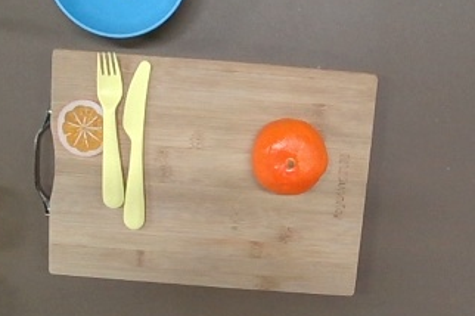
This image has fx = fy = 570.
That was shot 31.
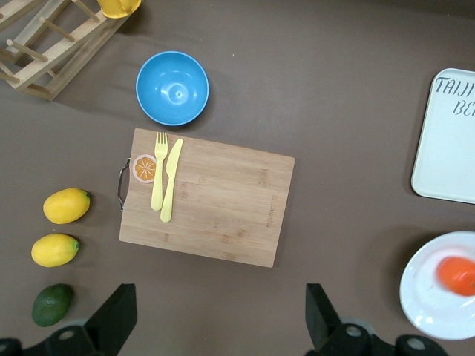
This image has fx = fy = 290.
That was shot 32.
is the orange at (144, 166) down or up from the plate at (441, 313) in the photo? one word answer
Up

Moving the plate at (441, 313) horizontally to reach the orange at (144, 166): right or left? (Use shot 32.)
Left

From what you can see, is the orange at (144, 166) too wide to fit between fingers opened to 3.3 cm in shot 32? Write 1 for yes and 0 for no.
1

